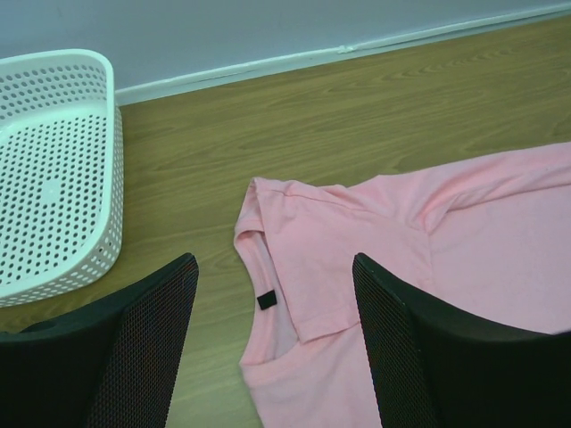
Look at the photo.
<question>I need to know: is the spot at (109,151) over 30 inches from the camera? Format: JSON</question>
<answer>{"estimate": false}</answer>
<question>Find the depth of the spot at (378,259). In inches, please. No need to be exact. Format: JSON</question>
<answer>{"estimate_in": 16}</answer>
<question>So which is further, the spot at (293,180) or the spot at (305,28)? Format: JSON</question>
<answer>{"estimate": "spot at (305,28)"}</answer>
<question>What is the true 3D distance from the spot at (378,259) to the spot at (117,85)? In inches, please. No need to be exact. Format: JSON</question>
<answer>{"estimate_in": 20}</answer>
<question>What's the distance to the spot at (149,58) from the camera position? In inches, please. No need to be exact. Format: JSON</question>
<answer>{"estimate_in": 22}</answer>
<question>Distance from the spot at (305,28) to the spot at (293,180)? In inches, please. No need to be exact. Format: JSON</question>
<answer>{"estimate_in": 12}</answer>
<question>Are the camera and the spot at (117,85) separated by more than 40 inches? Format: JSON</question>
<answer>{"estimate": false}</answer>
